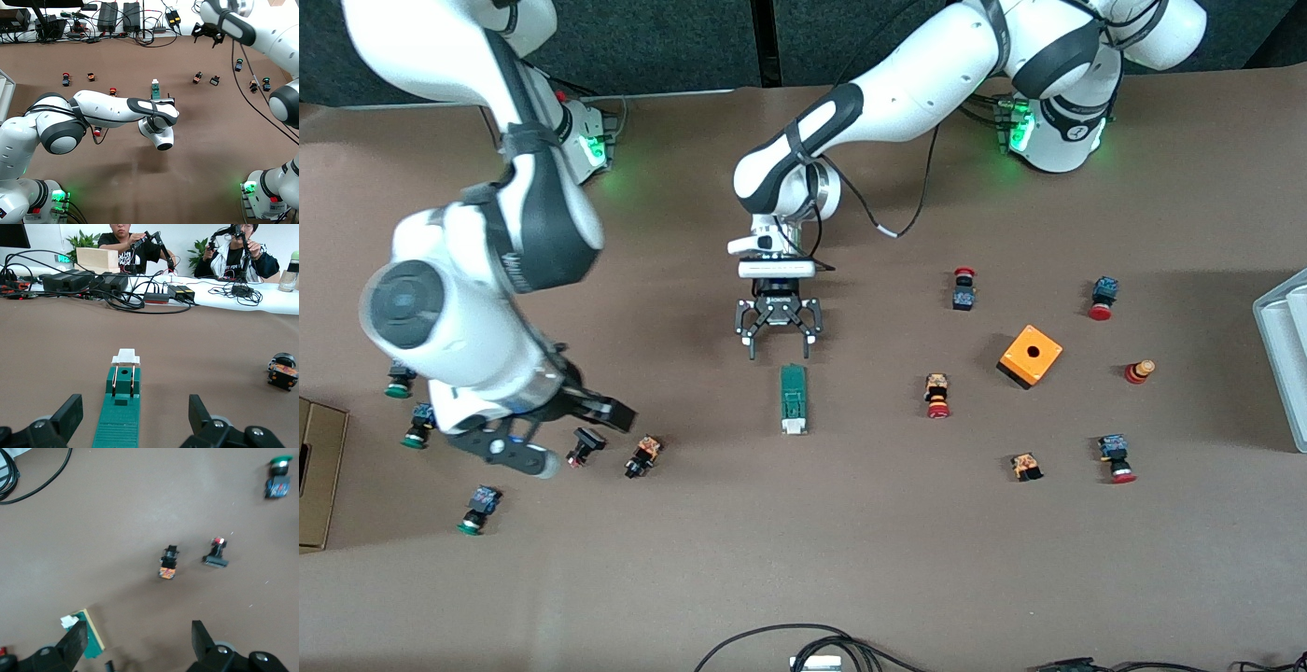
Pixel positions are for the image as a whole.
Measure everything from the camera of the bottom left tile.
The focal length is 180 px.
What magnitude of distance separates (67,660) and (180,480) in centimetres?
40.2

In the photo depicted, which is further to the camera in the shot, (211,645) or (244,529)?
(244,529)

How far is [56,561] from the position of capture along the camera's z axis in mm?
454

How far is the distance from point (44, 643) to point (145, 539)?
401mm

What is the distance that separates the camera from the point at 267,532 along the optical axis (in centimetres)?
41.1

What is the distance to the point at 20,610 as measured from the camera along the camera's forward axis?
18.95 inches

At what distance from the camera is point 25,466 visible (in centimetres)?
42.6

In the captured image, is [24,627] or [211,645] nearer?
[211,645]

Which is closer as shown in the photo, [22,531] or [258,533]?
[258,533]

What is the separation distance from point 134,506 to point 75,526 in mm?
153

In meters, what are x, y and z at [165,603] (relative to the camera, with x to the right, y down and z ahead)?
(0.036, 0.107, 0.452)

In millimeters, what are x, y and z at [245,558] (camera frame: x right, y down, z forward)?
(223, -5, 423)

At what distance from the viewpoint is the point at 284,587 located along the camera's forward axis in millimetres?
426

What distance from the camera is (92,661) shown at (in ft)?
1.60

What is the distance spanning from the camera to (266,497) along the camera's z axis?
0.40 metres

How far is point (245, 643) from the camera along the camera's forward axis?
0.45 m

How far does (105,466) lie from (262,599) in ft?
1.60

